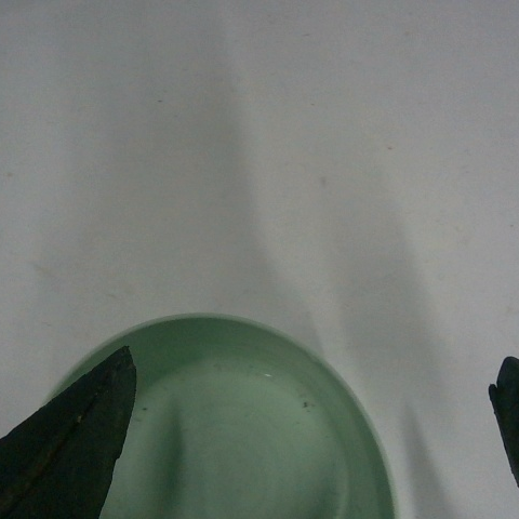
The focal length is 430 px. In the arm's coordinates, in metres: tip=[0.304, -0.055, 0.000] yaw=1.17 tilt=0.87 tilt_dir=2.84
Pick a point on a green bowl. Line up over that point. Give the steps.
Green bowl: pixel (247, 423)
Going straight down, the gripper lands at: (324, 388)
Gap right in the image: about -0.032 m
Gap up in the image: about -0.015 m
Image right, in the arm's axes = (cos(yaw), sin(yaw)) = (cos(1.17), sin(1.17)) = (0.390, 0.921)
Image up, in the arm's axes = (-sin(yaw), cos(yaw)) = (-0.921, 0.390)
Move = gap right * image right + gap up * image up = -0.032 * (0.390, 0.921) + (-0.015) * (-0.921, 0.390) = (0.001, -0.035) m
New position = tip + move = (0.304, -0.055) + (0.001, -0.035) = (0.305, -0.090) m
Distance to move = sqrt(0.001^2 + (-0.035)^2) = 0.035 m
Lined up to begin with (within 0.02 m)? 0.035 >= 0.02, so no
